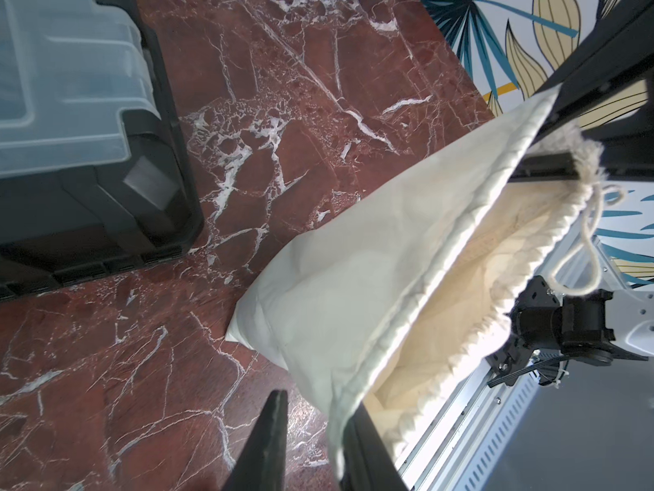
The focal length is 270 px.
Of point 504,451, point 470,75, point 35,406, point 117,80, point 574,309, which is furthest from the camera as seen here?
point 470,75

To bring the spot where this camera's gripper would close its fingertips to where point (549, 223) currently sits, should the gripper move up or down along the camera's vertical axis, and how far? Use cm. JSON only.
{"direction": "up", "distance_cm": 5.8}

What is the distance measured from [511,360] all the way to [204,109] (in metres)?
0.59

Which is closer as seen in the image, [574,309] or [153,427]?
[153,427]

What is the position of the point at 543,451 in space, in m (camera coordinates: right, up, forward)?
(0.350, -0.313, 0.469)

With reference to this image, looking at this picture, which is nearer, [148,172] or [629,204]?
[148,172]

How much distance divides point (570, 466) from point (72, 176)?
2.449ft

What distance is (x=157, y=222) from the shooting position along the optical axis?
18.7 cm

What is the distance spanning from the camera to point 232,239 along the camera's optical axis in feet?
1.15

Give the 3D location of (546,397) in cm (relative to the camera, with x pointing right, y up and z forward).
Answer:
(37.4, -24.4, 49.5)

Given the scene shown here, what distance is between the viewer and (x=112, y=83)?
164mm

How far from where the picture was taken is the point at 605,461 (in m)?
0.51

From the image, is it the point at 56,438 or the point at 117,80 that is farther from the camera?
the point at 56,438

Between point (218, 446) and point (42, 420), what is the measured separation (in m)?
0.17

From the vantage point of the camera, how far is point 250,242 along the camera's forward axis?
359 millimetres

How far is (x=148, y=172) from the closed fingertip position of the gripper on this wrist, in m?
0.16

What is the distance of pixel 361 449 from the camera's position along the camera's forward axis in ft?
0.22

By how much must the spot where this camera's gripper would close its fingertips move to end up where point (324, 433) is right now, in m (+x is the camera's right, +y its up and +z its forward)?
(0.001, -0.172, 0.255)

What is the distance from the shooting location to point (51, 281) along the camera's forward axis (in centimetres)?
19.2

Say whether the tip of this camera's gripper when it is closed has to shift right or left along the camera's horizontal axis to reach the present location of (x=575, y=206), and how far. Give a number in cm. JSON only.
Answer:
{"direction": "right", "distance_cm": 10.2}

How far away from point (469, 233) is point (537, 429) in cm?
57.1

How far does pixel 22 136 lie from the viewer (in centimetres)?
14.1

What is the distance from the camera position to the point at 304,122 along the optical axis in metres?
0.42

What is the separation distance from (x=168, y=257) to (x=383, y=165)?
1.173ft

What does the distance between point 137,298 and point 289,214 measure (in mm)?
208

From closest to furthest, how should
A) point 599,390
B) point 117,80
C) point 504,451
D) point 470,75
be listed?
1. point 117,80
2. point 504,451
3. point 599,390
4. point 470,75

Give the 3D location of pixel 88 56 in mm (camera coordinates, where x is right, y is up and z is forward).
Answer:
(-148, 109, 161)
